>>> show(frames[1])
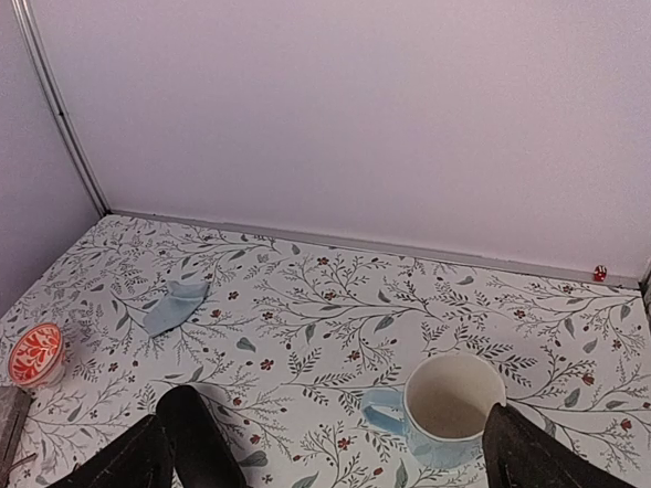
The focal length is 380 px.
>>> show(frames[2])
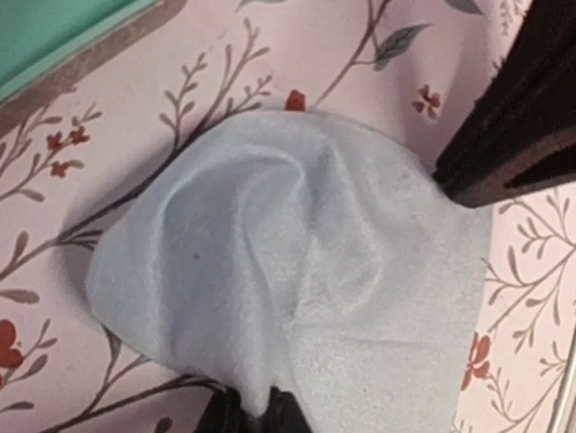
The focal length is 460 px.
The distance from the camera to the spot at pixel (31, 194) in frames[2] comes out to 0.088m.
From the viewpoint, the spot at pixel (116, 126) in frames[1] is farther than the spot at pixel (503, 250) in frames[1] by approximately 0.143m.
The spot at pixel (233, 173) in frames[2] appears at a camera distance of 0.103m.
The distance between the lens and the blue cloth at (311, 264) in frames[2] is 0.111m.
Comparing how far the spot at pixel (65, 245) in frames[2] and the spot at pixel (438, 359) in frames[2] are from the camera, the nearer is the spot at pixel (65, 245) in frames[2].
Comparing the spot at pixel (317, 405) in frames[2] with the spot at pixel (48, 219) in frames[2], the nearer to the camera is the spot at pixel (48, 219) in frames[2].
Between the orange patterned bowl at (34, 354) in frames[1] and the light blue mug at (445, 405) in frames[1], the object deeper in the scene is the orange patterned bowl.
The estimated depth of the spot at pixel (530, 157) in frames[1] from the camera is 0.430m.
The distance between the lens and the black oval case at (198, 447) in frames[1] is 0.329m.
